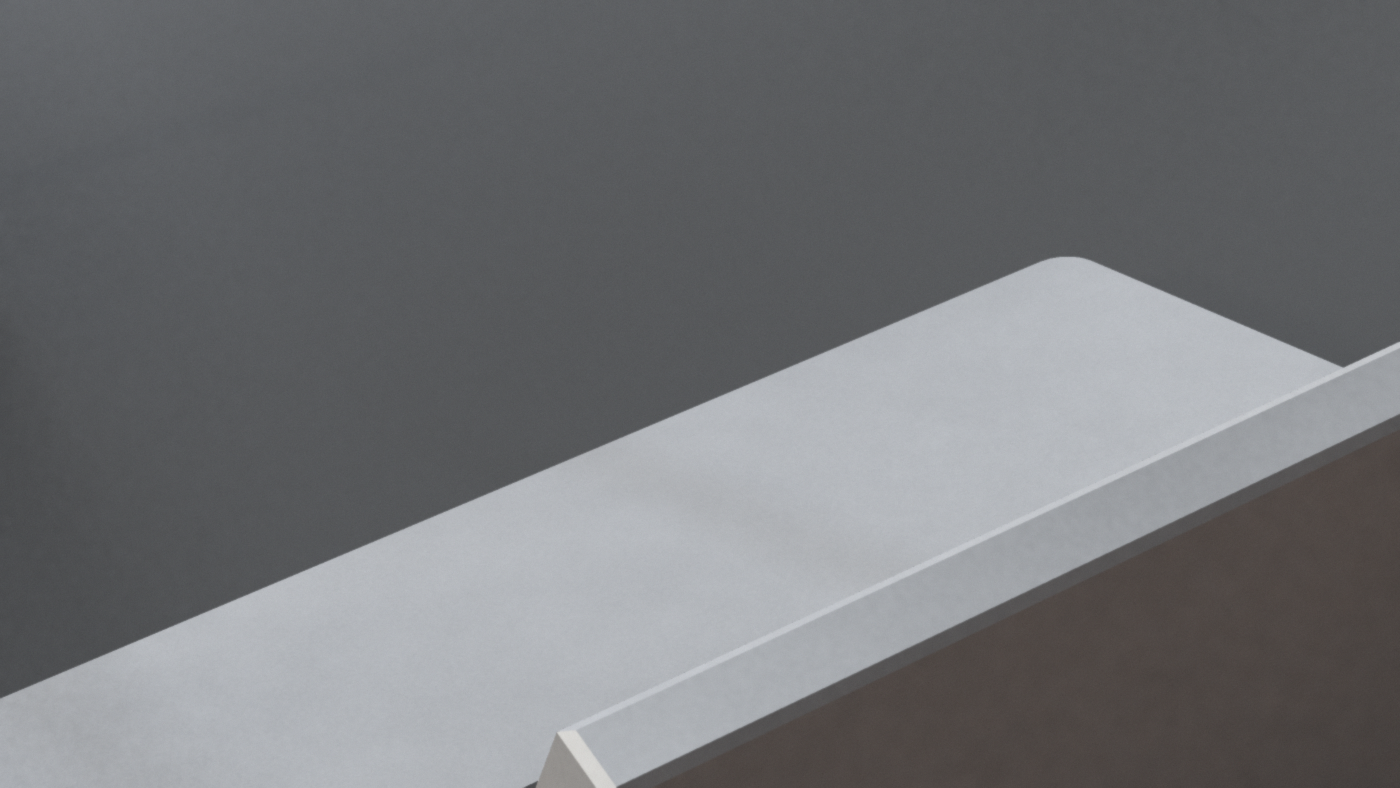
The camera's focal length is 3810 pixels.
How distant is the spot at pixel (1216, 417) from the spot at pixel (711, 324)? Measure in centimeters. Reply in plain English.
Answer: I'd say 13.0 centimeters.
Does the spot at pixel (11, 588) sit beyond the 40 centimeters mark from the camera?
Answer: yes
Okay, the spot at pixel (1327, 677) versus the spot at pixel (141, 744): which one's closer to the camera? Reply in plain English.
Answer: The spot at pixel (1327, 677) is closest.
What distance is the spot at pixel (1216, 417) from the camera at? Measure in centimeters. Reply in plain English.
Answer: Estimated at 73.0 centimeters.
